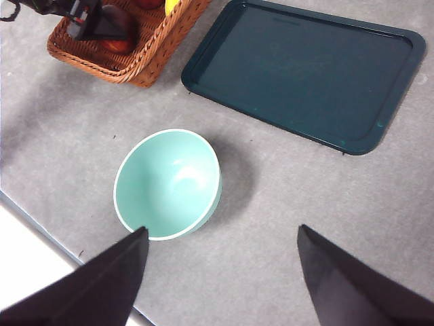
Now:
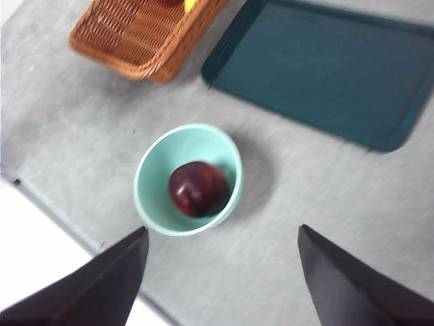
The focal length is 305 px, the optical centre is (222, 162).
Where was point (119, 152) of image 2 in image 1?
[98, 157]
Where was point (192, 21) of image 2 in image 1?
[172, 25]
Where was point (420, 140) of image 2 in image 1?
[393, 142]
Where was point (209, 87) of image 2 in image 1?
[189, 92]
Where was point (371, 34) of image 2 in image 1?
[345, 39]
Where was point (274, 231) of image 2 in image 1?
[254, 234]
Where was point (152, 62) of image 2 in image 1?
[132, 66]
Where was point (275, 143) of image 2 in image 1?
[254, 147]
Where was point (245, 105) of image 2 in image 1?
[224, 109]
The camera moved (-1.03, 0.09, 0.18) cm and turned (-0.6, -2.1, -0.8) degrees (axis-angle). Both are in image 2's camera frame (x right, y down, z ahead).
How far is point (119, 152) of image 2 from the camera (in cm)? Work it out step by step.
Same point in image 1: (98, 157)
Lens distortion: small
With the camera's turn undone = (98, 157) rotated by (0.6, 2.1, 0.8) degrees = (111, 152)
Disparity in x = 111 - 119 = -8 px, too small to triangulate
Estimated depth ≈ 42.9 cm
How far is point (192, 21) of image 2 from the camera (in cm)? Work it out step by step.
Same point in image 1: (172, 25)
Lens distortion: small
With the camera's turn undone = (172, 25) rotated by (0.6, 2.1, 0.8) degrees = (185, 21)
Disparity in x = 185 - 192 = -7 px, too small to triangulate
Estimated depth ≈ 39.1 cm
